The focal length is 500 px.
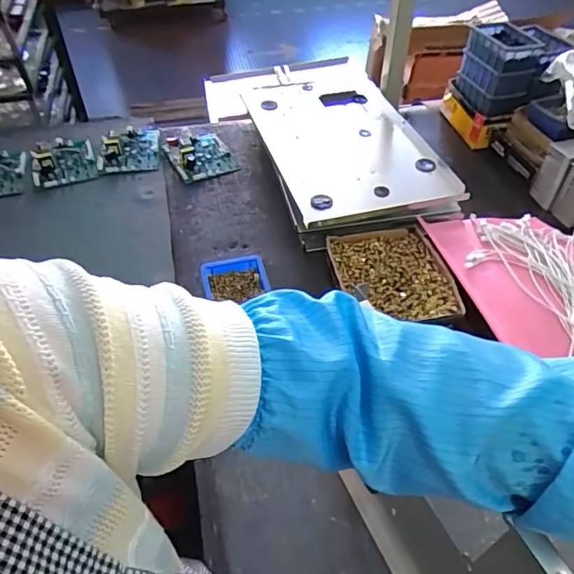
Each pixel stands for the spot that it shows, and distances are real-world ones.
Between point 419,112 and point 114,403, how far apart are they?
1.21m

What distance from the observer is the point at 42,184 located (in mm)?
1135

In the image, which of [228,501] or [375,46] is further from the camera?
[375,46]

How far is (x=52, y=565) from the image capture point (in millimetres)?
206

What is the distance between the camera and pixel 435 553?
0.57 metres

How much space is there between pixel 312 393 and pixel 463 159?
1052 mm

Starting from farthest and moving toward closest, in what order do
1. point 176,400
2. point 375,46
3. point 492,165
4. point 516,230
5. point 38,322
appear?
point 375,46
point 492,165
point 516,230
point 176,400
point 38,322

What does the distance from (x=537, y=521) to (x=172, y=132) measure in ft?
3.85

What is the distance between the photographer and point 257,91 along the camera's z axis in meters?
1.26

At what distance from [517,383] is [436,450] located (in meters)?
0.06

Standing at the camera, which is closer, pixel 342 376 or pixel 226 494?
pixel 342 376

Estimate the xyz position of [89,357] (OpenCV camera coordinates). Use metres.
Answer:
(-0.088, 0.032, 0.224)

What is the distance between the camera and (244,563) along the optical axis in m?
0.58

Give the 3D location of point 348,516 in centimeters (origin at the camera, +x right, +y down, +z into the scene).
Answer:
(7.4, 27.9, 61.2)

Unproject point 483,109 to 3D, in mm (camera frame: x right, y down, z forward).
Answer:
(433, -390, 1109)

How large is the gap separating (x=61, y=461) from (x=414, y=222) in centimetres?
79.8

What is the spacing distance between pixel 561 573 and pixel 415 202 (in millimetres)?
674

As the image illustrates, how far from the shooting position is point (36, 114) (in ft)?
7.18

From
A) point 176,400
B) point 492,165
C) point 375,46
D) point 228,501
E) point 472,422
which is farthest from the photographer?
point 375,46

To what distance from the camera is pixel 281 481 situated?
642mm

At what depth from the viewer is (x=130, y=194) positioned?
1082mm

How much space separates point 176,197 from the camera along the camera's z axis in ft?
3.53

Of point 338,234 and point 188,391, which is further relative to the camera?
point 338,234
